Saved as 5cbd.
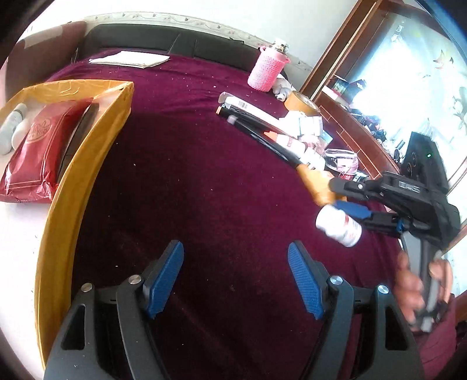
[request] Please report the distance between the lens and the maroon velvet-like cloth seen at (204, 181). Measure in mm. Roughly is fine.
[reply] approx. 173 millimetres
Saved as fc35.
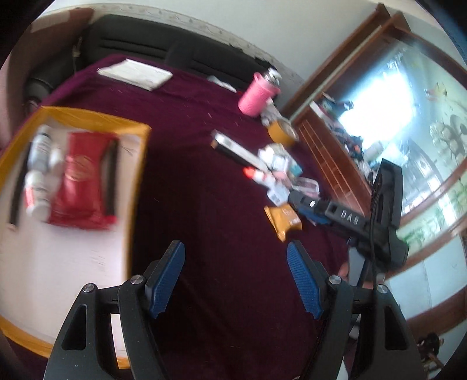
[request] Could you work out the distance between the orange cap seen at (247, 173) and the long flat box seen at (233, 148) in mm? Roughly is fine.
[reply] approx. 61 millimetres
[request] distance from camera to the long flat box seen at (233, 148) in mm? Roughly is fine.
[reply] approx. 349 millimetres
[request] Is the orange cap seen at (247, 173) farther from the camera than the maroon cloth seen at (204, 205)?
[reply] yes
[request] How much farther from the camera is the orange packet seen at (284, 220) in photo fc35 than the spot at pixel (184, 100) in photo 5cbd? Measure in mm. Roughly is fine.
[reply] 73 millimetres
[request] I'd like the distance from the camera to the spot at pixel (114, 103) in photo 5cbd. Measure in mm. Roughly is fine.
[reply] approx. 129 millimetres
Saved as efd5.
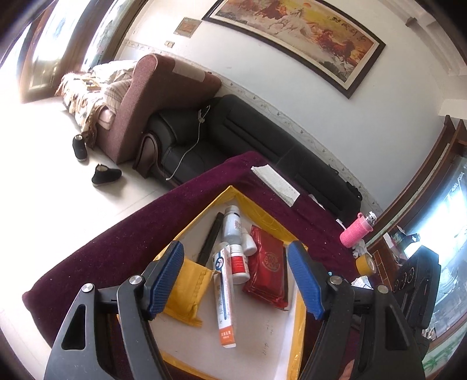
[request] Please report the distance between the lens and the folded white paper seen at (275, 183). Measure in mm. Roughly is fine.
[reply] approx. 639 millimetres
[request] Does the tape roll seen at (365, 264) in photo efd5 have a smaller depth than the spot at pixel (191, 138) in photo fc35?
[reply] no
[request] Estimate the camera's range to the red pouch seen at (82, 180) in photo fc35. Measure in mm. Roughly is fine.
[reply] approx. 159 millimetres
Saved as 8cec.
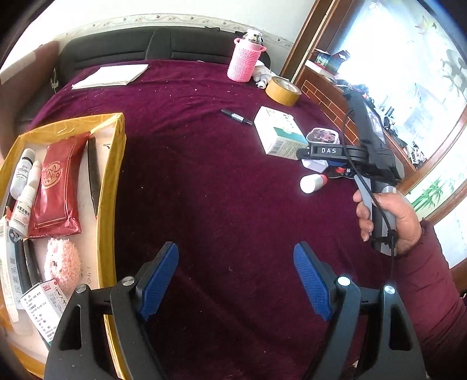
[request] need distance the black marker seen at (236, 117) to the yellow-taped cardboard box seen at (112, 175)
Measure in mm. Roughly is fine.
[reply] approx. 256 millimetres
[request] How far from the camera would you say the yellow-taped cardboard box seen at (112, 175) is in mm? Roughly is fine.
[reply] approx. 160 millimetres
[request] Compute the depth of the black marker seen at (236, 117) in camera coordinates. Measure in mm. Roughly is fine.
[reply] approx. 330 millimetres
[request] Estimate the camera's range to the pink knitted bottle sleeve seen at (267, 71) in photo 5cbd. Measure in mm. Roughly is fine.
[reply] approx. 429 millimetres
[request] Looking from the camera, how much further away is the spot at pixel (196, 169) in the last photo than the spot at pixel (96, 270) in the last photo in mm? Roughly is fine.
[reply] approx. 111 millimetres
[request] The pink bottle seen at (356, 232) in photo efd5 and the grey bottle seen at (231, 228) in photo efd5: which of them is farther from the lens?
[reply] the pink bottle
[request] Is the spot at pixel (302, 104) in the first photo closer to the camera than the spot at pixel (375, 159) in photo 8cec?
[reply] no
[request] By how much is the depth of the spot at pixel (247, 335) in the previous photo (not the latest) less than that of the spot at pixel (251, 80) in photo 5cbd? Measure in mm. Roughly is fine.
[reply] 273 millimetres
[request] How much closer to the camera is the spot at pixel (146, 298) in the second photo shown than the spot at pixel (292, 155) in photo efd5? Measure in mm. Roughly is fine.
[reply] 1441 millimetres
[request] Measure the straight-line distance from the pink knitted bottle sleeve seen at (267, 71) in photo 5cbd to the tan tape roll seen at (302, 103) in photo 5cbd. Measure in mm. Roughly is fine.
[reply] approx. 143 millimetres
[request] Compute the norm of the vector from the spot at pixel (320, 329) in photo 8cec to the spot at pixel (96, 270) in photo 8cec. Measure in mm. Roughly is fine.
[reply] approx. 257 millimetres
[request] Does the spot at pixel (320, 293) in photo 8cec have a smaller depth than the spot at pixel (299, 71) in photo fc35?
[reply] yes
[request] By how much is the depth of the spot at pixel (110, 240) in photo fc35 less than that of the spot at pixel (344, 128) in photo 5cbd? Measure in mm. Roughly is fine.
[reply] 817 millimetres
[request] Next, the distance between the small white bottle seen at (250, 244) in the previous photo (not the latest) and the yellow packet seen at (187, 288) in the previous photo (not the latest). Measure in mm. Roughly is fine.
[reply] approx. 144 millimetres
